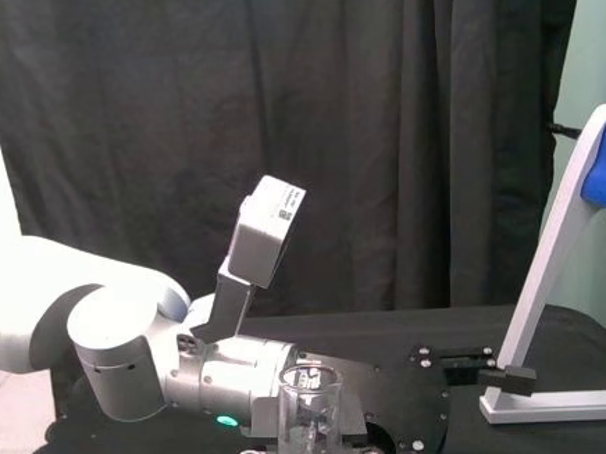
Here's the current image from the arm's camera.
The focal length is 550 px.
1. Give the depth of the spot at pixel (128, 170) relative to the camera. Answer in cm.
~119.9 cm.
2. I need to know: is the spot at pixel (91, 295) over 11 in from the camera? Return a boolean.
True
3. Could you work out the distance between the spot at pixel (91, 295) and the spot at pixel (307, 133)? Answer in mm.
~825 mm.
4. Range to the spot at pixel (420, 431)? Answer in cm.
~31.0 cm.
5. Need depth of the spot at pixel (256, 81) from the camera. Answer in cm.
~112.3 cm.
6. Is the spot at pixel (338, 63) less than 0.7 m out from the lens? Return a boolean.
False
